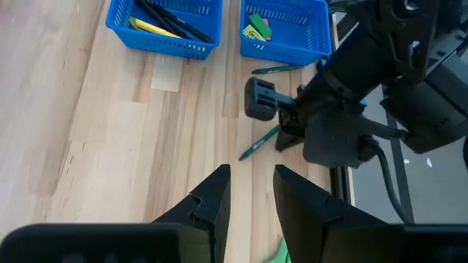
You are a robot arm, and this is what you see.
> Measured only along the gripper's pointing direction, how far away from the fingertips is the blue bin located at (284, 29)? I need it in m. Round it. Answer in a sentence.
Counting only the direction the gripper points, the blue bin located at (284, 29) is ahead of the jaw tips by 0.39m.
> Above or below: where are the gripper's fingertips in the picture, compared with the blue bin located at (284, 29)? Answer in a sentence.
In the picture, the gripper's fingertips are below the blue bin located at (284, 29).
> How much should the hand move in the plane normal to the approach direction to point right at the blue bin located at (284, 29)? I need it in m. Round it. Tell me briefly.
You'd move 0.09m right and 0.08m up.
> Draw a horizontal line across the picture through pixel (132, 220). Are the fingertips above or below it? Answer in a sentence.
In the picture, the fingertips are above pixel (132, 220).
